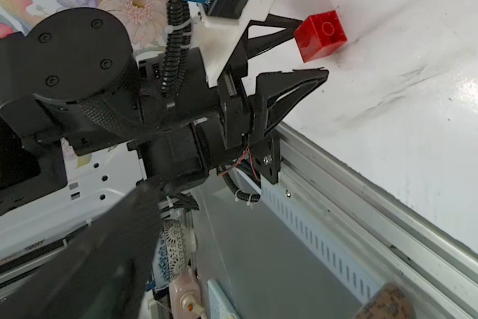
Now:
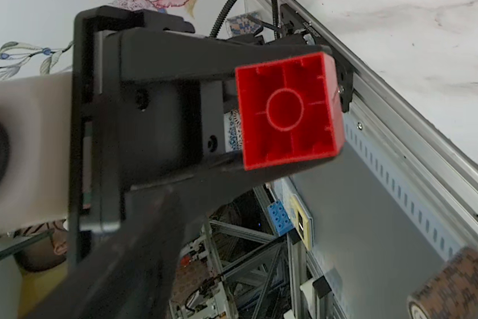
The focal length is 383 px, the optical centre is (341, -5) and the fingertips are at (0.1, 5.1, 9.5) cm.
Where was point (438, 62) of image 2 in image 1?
[342, 100]
